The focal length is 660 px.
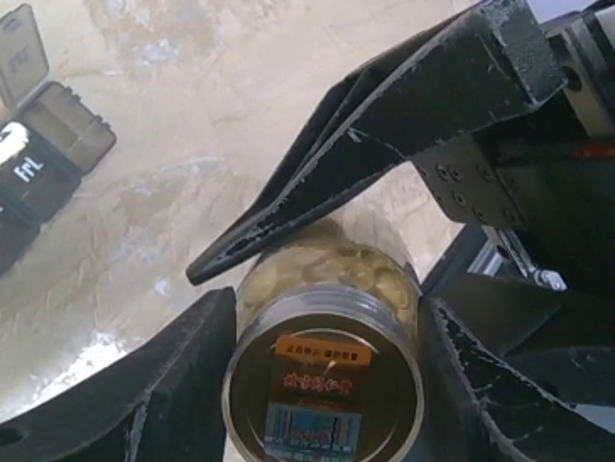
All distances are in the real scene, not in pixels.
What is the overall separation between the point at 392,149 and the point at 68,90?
7.96 inches

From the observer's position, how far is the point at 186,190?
0.360m

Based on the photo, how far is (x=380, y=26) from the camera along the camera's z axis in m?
0.507

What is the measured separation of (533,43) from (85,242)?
0.251 metres

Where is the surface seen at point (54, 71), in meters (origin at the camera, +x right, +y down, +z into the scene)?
(-0.121, -0.076, 0.322)

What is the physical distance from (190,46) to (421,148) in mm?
265

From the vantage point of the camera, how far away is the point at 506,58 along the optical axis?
11.6 cm

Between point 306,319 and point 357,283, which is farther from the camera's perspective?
point 357,283

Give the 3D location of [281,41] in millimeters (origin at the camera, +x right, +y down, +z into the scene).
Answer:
(-17, -124, 430)

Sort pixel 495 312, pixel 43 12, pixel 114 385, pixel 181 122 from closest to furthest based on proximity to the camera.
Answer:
pixel 114 385, pixel 495 312, pixel 43 12, pixel 181 122

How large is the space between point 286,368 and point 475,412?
0.172 feet

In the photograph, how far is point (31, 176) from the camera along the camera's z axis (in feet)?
0.926

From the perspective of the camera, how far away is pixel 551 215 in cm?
15.9

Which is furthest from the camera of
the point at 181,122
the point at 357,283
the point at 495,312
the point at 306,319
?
the point at 181,122

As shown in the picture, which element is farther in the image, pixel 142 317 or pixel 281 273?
pixel 142 317

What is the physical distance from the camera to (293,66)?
433mm

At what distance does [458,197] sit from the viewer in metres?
0.202

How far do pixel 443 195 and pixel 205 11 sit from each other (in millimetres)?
239

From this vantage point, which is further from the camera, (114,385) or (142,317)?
(142,317)

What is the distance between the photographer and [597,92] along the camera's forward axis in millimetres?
128

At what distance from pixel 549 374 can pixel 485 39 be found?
0.087 m

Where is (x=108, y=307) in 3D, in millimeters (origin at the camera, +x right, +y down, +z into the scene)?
(-93, 35, 320)

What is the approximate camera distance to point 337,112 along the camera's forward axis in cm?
19.1
